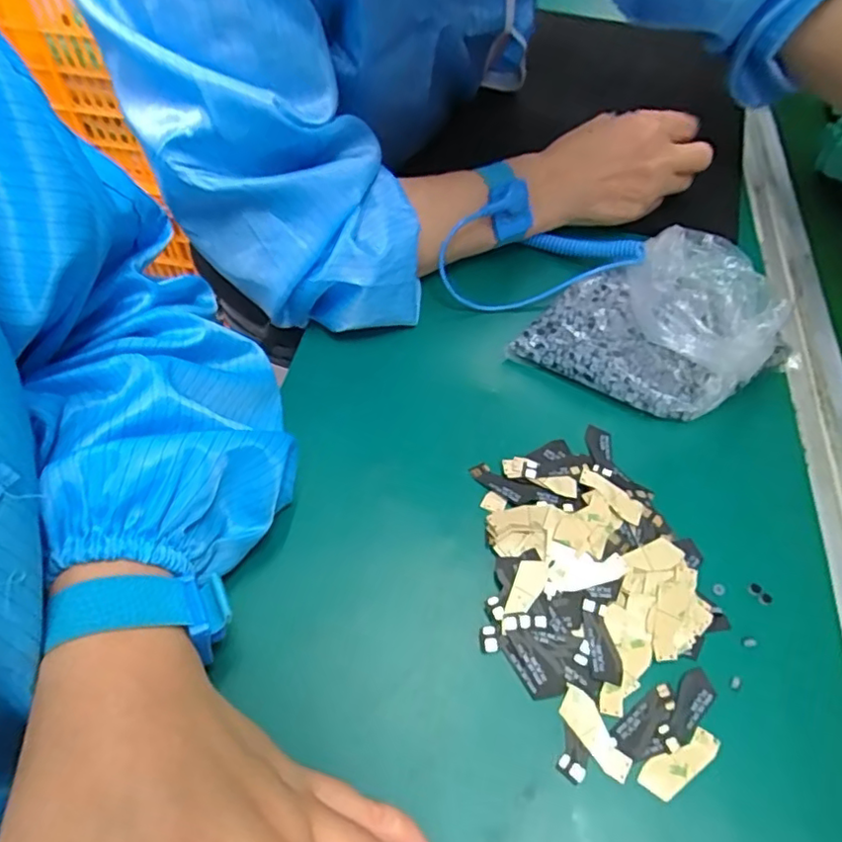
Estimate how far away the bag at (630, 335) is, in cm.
37.3
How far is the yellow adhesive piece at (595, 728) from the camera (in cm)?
25.3
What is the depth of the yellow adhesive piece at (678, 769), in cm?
24.9
